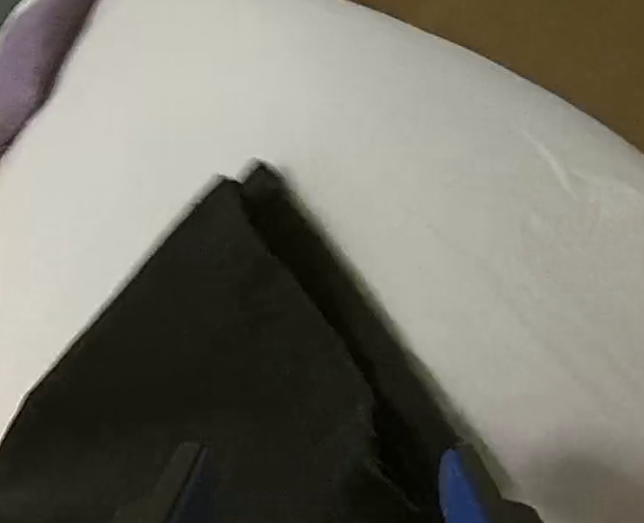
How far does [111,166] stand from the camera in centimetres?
43.5

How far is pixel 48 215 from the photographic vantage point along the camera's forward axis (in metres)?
0.504

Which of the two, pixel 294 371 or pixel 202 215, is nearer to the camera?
pixel 294 371

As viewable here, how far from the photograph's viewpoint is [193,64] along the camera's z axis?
416 mm

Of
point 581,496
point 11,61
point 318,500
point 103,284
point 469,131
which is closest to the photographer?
point 581,496

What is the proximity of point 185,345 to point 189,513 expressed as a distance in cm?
13.8

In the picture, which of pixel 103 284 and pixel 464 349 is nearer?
pixel 464 349

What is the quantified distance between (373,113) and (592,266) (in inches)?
5.26

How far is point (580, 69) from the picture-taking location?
76.8 centimetres

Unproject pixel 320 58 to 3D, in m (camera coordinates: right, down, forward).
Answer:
(-0.001, -0.122, 0.302)

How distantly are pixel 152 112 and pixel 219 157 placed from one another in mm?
147

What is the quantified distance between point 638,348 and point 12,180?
2.569ft

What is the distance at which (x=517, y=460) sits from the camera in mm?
150

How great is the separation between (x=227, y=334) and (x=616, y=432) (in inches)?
5.96

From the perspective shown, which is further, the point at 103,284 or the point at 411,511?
the point at 103,284

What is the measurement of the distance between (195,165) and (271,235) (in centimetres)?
12.8

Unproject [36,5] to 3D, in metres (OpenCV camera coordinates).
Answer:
(-0.523, -0.489, 0.805)

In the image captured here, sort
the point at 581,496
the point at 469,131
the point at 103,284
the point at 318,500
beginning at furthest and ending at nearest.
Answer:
1. the point at 103,284
2. the point at 469,131
3. the point at 318,500
4. the point at 581,496

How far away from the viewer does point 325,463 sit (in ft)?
0.553

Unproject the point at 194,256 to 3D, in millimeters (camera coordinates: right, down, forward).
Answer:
(-59, -3, 245)

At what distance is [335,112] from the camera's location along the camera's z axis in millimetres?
271

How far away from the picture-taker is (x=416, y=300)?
197mm

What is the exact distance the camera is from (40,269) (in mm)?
457
